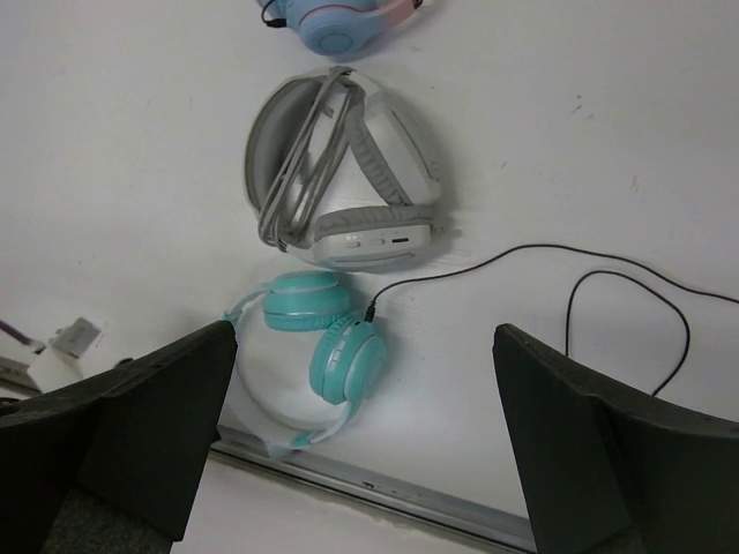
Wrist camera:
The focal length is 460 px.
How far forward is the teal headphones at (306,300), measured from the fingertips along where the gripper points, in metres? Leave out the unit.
0.176
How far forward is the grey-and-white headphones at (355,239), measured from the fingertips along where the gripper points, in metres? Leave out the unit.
0.192
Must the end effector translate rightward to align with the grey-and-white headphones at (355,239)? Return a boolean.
False
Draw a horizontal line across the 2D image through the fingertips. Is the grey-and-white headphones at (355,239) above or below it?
Above
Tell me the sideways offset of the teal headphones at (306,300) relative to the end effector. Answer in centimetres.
6.4 to the left
